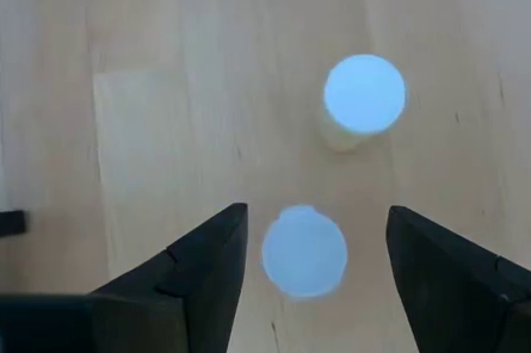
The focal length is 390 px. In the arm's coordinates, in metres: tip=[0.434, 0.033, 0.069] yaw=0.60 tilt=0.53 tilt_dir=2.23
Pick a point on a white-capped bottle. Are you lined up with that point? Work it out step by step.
White-capped bottle: at (304, 251)
Going straight down, the gripper lands at: (318, 223)
Gap right in the image ≈ -0.004 m
Gap up in the image ≈ -0.008 m
Image right, in the arm's axes = (cos(yaw), sin(yaw)) = (cos(0.60), sin(0.60)) = (0.825, 0.565)
Image up, in the arm's axes = (-sin(yaw), cos(yaw)) = (-0.565, 0.825)
Move = gap right × image right + gap up × image up = -0.004 × (0.825, 0.565) + (-0.008) × (-0.565, 0.825) = (0.001, -0.009) m
Target = tip + move = (0.434, 0.033) + (0.001, -0.009) = (0.435, 0.024) m
Distance to move = √(0.001² + (-0.009)²) = 0.009 m
Lined up (within 0.02 m)? 0.009 < 0.02, so yes
